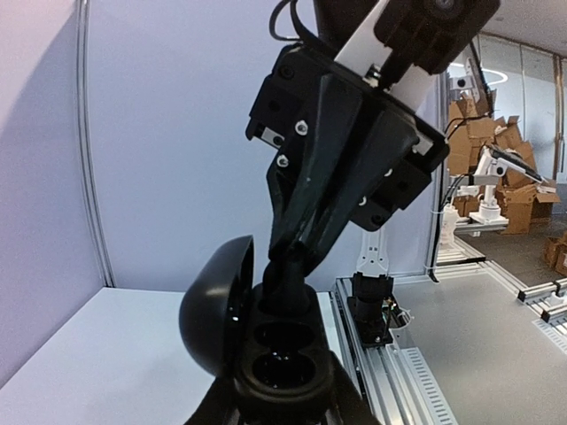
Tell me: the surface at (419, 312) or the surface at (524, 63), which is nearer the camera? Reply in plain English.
Of the surface at (524, 63) and the surface at (419, 312), the one nearer the lens is the surface at (419, 312).

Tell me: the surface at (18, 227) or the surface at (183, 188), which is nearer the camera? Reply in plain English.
Of the surface at (183, 188) and the surface at (18, 227), the one nearer the lens is the surface at (18, 227).

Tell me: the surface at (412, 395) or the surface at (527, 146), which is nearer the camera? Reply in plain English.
Of the surface at (527, 146) and the surface at (412, 395), the one nearer the lens is the surface at (412, 395).

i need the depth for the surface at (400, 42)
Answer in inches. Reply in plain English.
The picture puts the surface at (400, 42) at a depth of 4.0 inches.

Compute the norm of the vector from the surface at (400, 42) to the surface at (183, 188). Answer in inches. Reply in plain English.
A straight line from the surface at (400, 42) to the surface at (183, 188) would be 30.1 inches long.

